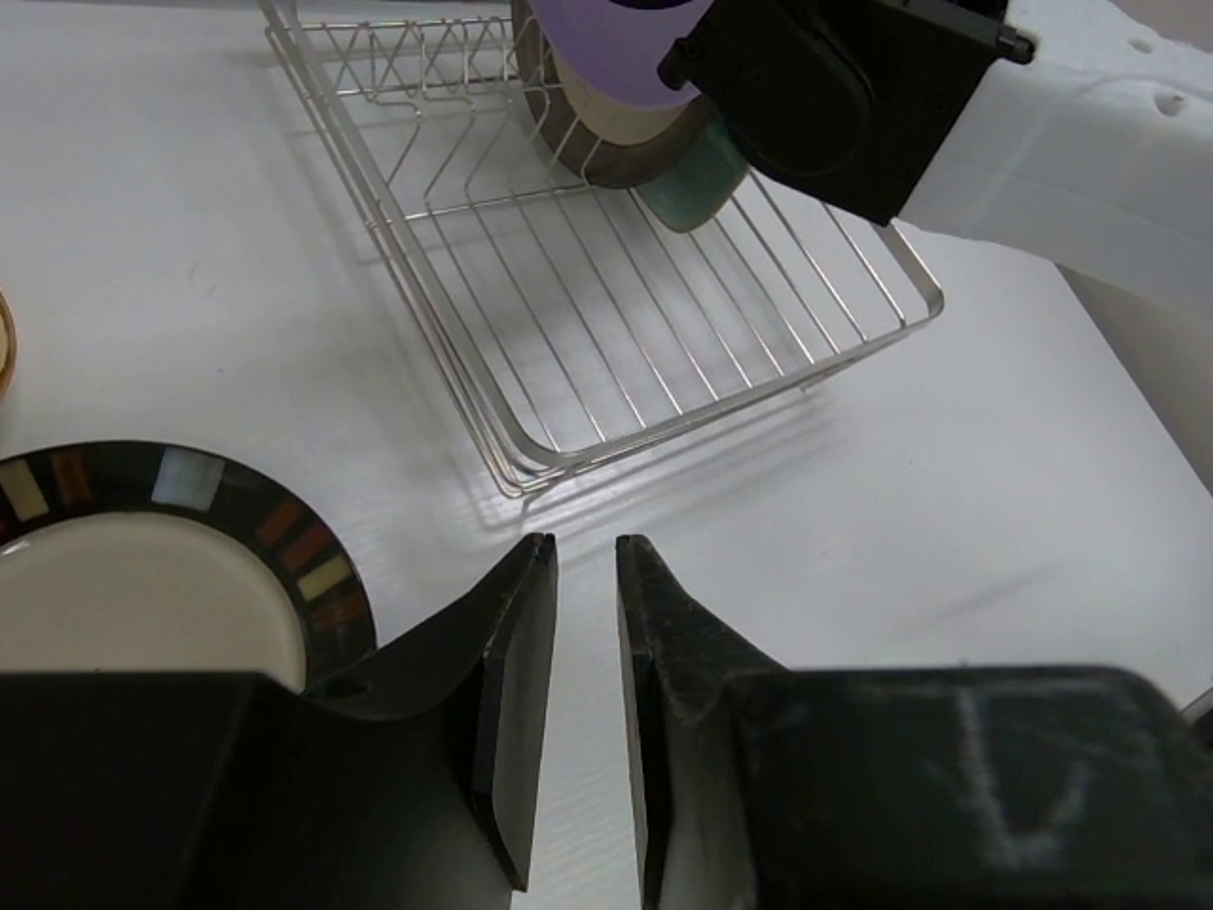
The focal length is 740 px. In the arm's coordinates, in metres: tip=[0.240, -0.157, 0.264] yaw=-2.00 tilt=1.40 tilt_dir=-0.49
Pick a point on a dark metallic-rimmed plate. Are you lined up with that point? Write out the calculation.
Dark metallic-rimmed plate: at (69, 488)
Spot straight below the gripper: (432, 735)
Offset right in the picture ≈ -0.179 m
Offset up in the picture ≈ 0.096 m
Picture right, in the arm's axes = (cos(yaw), sin(yaw)) = (cos(-2.00), sin(-2.00)) = (-0.416, -0.909)
Picture up, in the arm's axes = (-sin(yaw), cos(yaw)) = (0.909, -0.416)
Move = offset right × picture right + offset up × picture up = -0.179 × (-0.416, -0.909) + 0.096 × (0.909, -0.416) = (0.162, 0.123) m
Goal = tip + move = (0.240, -0.157) + (0.162, 0.123) = (0.402, -0.034) m
Distance to move = √(0.162² + 0.123²) = 0.203 m
Lined up (within 0.02 m)? 0.203 ≥ 0.02, so no
